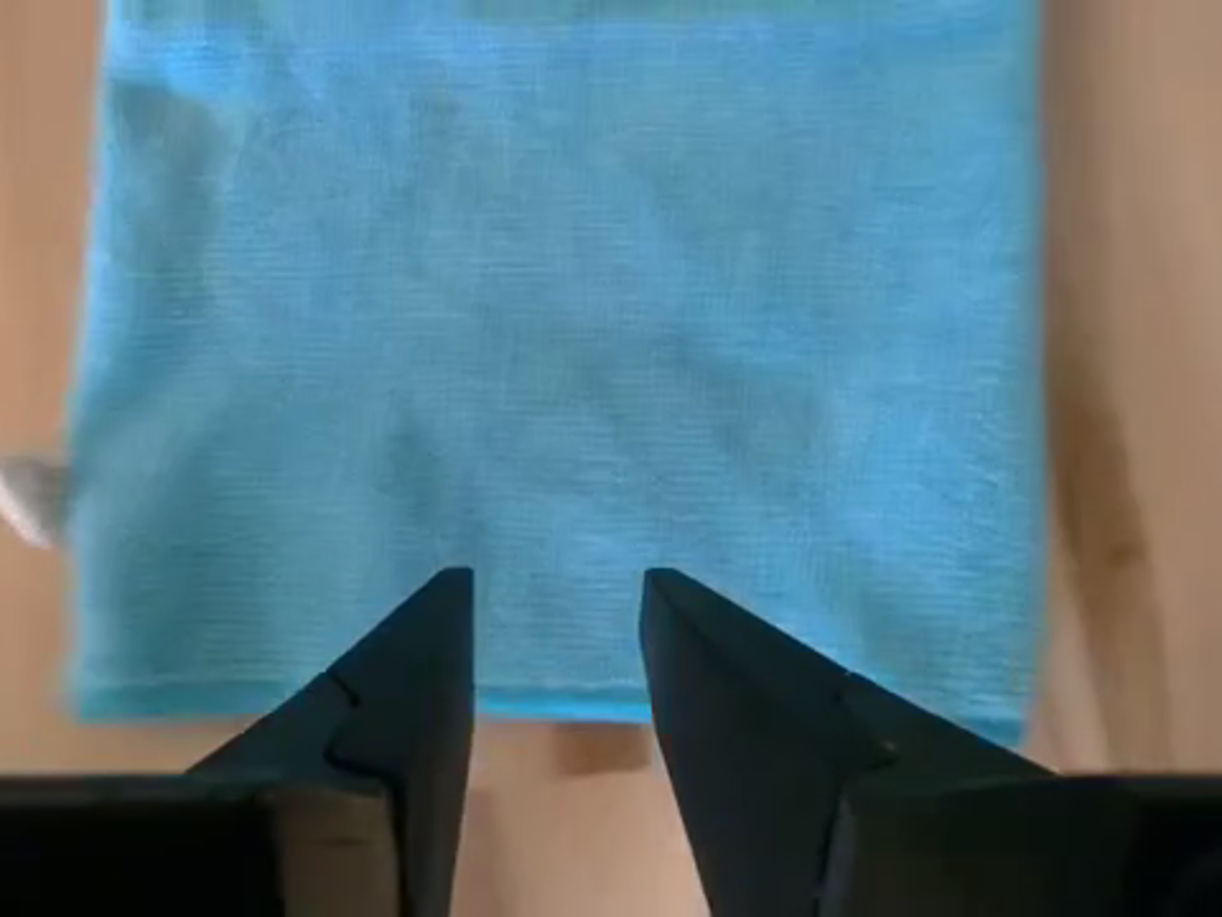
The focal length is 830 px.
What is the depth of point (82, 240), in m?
0.18
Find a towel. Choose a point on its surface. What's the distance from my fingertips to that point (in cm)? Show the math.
Where the fingertips would meet: pixel (571, 609), depth ≈ 11.0 cm
Towel: pixel (553, 357), depth ≈ 17.3 cm
Forward = object depth - fingertip depth = 17.3 - 11.0 = 6.3 cm
Right of the fingertips ≈ 0.2 cm
Down from the fingertips ≈ -4.2 cm
Distance = √(forward² + right² + down²) = √(6.3² + 0.2² + (-4.2)²) = 7.6 cm
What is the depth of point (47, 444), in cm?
17.8
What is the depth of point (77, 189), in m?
0.18
